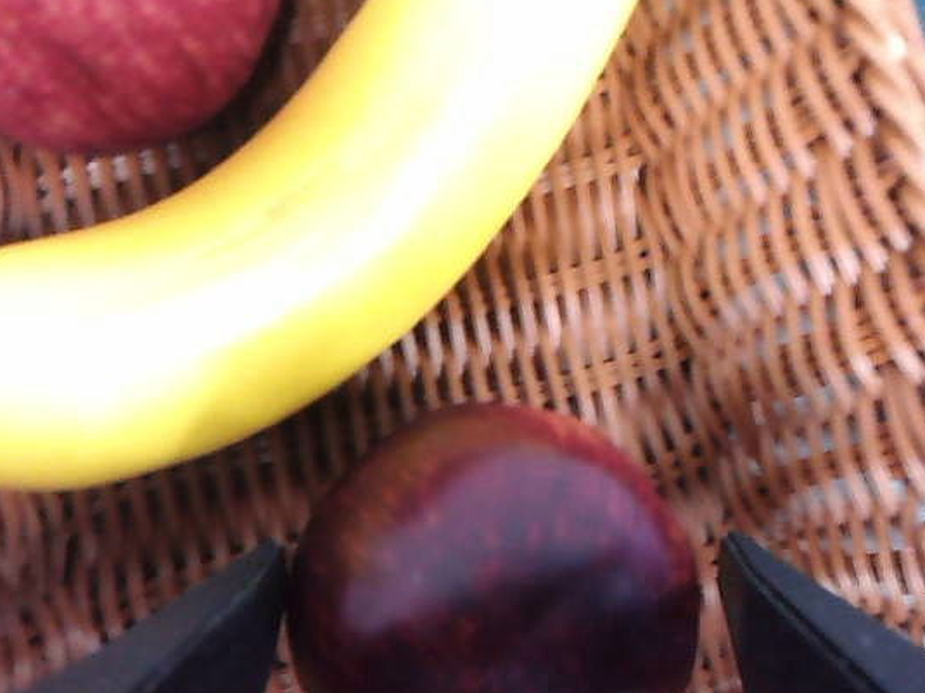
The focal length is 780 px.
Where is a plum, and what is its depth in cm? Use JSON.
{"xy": [493, 595], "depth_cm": 10.1}
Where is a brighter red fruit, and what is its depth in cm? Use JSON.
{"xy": [95, 33], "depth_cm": 11.4}
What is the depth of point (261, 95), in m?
0.161
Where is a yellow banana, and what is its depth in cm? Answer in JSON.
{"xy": [286, 249], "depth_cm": 12.2}
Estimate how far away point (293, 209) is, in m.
0.124
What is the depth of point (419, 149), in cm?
12.8
